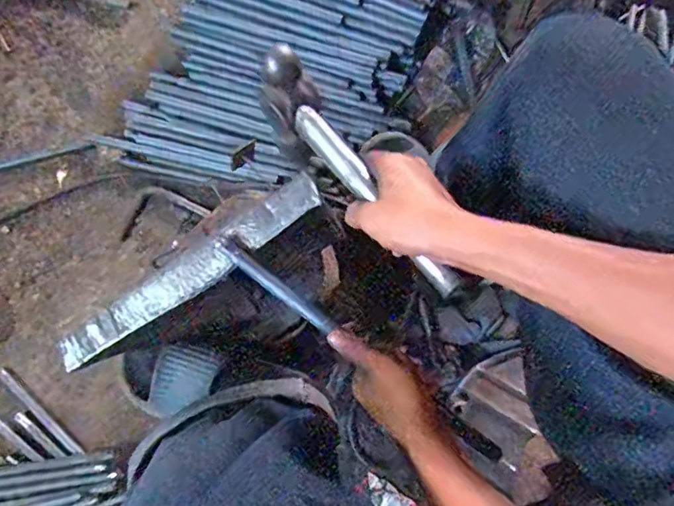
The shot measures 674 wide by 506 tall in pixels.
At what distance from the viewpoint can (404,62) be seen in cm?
86.3

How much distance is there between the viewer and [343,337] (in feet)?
1.602

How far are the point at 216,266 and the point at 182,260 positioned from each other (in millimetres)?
38

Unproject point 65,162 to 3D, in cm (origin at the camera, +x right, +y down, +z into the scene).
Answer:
(-46.7, -15.6, 91.1)

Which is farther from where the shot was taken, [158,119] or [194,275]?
[158,119]

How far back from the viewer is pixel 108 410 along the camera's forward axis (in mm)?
843

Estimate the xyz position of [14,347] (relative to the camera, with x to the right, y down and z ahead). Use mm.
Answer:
(-521, 152, 854)

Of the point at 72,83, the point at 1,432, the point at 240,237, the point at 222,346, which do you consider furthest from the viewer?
the point at 72,83

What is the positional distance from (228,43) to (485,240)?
2.204 ft

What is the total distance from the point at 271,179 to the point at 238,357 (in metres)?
0.325

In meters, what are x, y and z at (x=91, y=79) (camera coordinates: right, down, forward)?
(-0.436, -0.308, 0.941)

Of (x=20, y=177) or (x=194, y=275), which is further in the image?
(x=20, y=177)

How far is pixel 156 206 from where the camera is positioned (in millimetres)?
891

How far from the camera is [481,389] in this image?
77.9 cm

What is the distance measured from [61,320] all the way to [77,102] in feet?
1.254

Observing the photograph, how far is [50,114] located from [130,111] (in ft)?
0.470

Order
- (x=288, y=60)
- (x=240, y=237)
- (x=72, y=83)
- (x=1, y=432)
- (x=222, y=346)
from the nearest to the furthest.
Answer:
1. (x=288, y=60)
2. (x=240, y=237)
3. (x=222, y=346)
4. (x=1, y=432)
5. (x=72, y=83)

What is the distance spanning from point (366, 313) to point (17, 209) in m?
0.614

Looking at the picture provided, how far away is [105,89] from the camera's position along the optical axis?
0.933m

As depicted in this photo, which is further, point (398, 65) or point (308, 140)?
point (398, 65)

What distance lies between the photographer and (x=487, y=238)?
38.8 cm

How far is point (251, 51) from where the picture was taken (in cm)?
88.1

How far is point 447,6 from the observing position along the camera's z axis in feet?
2.800
